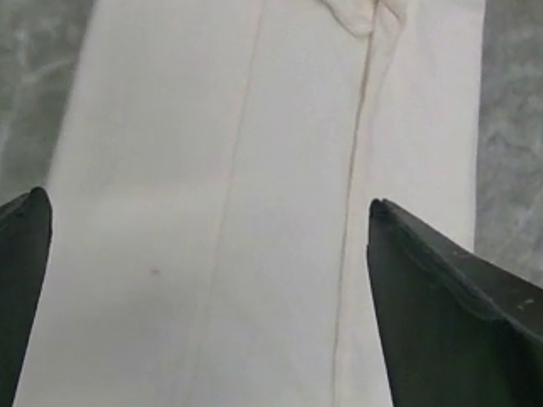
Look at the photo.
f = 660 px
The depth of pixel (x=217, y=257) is 35.8 centimetres.
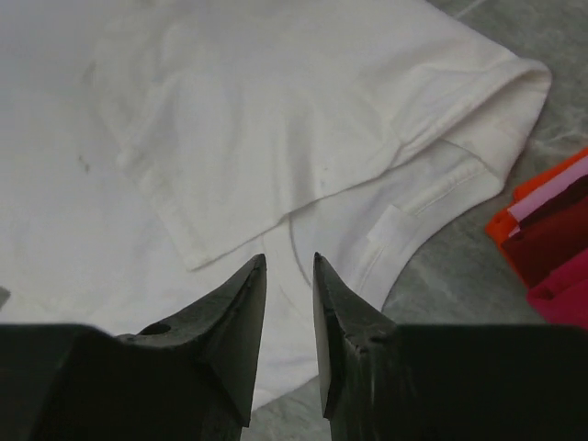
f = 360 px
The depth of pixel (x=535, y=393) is 3.0 centimetres.
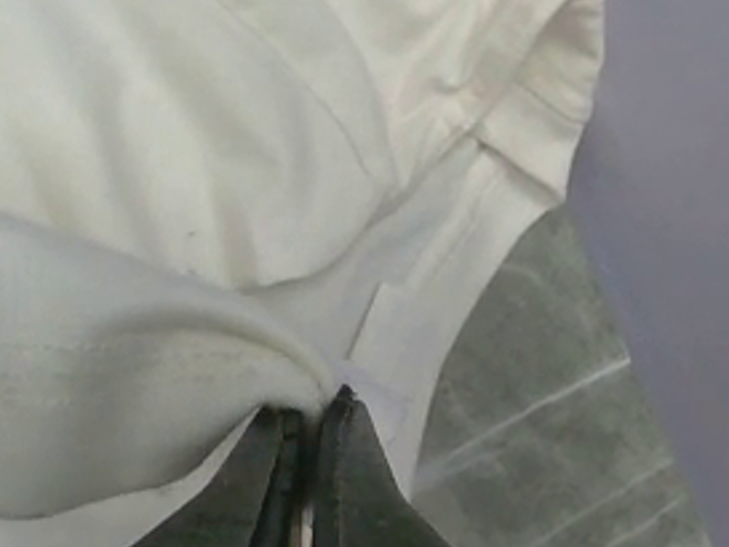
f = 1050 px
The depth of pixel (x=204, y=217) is 25.8 centimetres.
